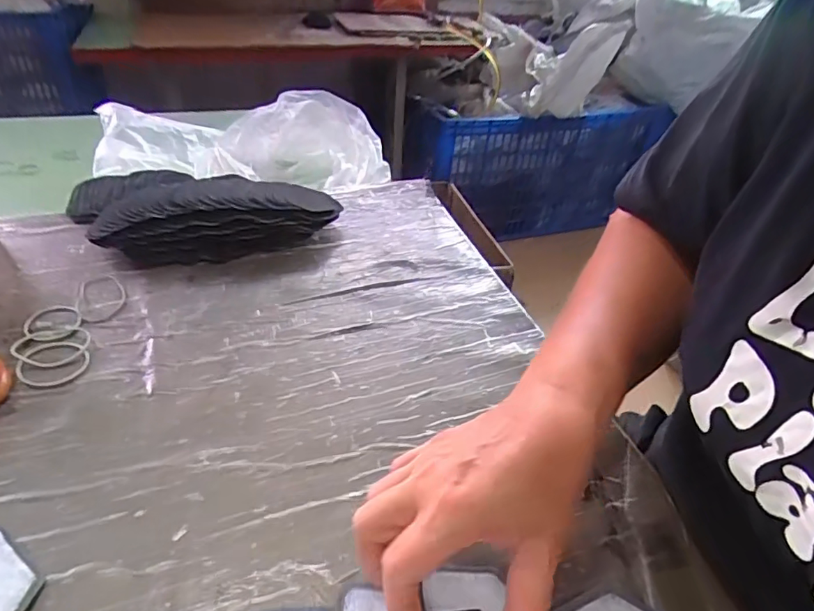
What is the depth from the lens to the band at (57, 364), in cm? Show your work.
Opposite edges: (16, 364), (89, 364)
Physical span across the view ≈ 5.5 cm
Span in the image = 89 - 16 = 73 px
Focal length ≈ 510 px
Distance from the camera = focal length · physical span / span in the image = 510 · 5.5 / 73 = 38.4 cm
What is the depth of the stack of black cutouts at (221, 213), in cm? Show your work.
Opposite edges: (65, 211), (341, 211)
Physical span across the view ≈ 29.2 cm
Span in the image = 341 - 65 = 276 px
Distance from the camera = focal length · physical span / span in the image = 510 · 29.2 / 276 = 54.0 cm
